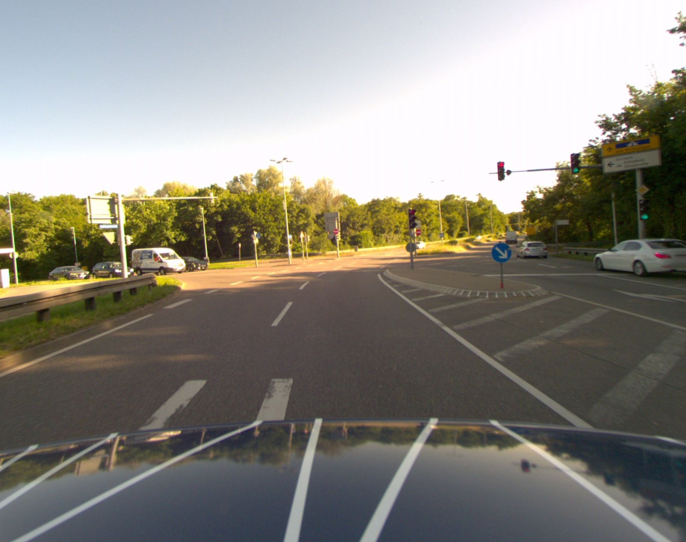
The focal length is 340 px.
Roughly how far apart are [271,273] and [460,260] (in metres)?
16.8

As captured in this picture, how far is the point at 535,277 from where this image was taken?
15.7 metres

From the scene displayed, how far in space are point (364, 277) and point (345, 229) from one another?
186 feet

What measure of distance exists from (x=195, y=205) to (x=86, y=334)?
51.3 metres

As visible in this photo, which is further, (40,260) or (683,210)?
(40,260)

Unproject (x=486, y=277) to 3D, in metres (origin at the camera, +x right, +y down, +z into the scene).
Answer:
(6.47, 0.26, 16.19)

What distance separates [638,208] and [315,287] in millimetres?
23193

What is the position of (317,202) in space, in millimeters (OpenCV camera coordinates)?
(-6025, -15023, 73895)

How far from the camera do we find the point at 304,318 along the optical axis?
796 cm

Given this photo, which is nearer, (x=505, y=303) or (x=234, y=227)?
(x=505, y=303)

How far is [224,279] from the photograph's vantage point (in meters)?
18.7

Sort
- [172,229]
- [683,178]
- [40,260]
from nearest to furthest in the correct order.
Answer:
[683,178] < [172,229] < [40,260]

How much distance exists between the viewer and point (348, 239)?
69.1m

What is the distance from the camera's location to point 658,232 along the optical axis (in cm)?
2543

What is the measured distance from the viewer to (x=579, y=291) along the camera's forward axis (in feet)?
37.3

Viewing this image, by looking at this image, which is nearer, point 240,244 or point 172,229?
point 172,229

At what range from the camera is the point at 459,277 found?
1549 centimetres

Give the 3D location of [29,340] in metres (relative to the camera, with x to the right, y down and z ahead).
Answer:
(-5.31, 1.17, 5.45)

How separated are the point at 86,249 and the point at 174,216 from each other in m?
26.9

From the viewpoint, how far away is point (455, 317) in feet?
26.9

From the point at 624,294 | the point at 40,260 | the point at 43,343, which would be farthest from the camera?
the point at 40,260

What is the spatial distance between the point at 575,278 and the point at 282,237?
4744 cm

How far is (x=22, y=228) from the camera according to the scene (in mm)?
64577
